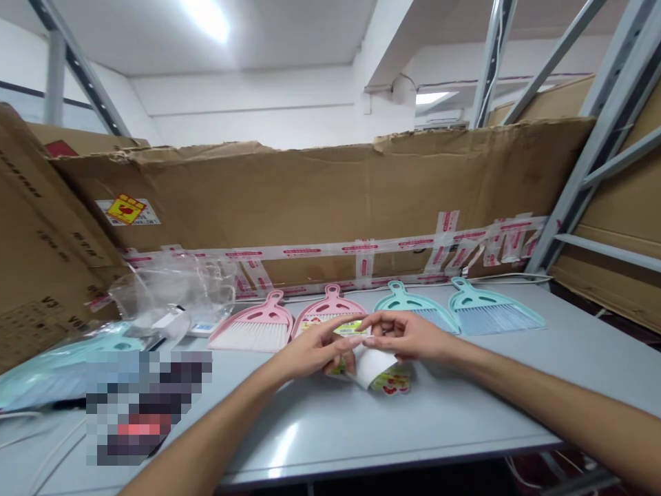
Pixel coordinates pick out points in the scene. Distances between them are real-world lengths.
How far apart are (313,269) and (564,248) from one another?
25.36 inches

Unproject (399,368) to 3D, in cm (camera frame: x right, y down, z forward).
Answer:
(12.0, 27.7, 37.2)

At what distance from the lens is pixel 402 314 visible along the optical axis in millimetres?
341

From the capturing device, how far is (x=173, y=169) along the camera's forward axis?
40.0 centimetres

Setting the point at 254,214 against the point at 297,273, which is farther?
the point at 297,273

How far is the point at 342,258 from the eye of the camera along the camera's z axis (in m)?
0.535

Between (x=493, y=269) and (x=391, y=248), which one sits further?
(x=493, y=269)

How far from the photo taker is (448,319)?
46.0cm

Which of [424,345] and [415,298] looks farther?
[415,298]

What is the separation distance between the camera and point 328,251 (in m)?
0.503

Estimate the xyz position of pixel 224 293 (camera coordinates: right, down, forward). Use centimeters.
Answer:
(-24.0, 13.7, 50.5)

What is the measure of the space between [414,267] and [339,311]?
0.809 feet

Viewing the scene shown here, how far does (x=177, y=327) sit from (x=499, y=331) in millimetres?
656

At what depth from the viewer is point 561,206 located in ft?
1.573

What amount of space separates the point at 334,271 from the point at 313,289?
0.097 metres

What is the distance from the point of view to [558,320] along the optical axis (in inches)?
17.05

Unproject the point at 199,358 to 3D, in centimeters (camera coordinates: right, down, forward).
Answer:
(-24.7, 27.6, 42.1)

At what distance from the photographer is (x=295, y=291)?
61.4cm

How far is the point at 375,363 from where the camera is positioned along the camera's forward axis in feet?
1.021

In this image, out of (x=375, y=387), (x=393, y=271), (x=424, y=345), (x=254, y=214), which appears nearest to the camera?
(x=424, y=345)

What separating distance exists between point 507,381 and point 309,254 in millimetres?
417

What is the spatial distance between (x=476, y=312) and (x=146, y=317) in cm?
73.7

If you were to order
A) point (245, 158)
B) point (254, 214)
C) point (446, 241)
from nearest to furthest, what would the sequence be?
point (245, 158) → point (254, 214) → point (446, 241)
